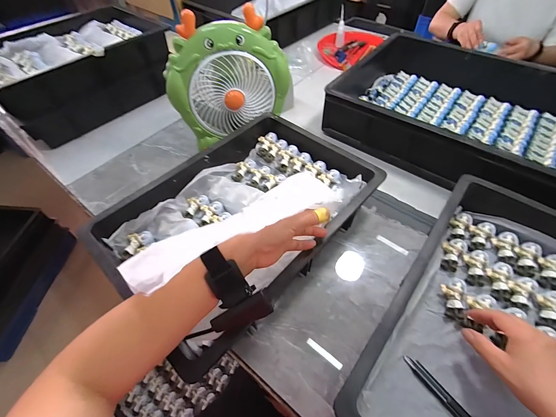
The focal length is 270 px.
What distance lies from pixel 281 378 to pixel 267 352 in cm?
3.9

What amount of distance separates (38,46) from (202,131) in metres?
0.611

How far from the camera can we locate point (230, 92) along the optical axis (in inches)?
21.61

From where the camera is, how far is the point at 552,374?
0.889 ft

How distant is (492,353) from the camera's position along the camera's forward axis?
31.1cm

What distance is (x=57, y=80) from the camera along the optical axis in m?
0.638

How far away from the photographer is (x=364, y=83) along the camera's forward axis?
0.755 meters

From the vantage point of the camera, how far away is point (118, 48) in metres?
0.663

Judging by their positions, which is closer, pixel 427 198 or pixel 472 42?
pixel 427 198

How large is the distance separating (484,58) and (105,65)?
96.2cm

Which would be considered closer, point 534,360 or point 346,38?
point 534,360

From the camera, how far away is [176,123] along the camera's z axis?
0.759 meters

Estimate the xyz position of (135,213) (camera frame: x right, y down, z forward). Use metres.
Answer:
(-0.252, 0.009, 0.471)

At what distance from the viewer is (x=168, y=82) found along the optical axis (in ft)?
1.686

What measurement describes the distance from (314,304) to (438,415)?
20.3 cm

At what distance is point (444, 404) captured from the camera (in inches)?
13.50

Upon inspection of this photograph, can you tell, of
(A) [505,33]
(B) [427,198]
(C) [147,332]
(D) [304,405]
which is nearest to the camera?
(C) [147,332]

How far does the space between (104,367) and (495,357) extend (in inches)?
15.98

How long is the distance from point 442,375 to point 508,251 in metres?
0.248

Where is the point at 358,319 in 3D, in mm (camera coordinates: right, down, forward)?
(127, 175, 420)

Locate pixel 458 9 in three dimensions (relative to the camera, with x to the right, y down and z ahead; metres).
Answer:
(0.678, -0.746, 1.001)

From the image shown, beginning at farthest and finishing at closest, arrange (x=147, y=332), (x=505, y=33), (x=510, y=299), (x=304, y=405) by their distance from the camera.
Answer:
(x=505, y=33) → (x=510, y=299) → (x=304, y=405) → (x=147, y=332)

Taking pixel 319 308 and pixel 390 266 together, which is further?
pixel 390 266
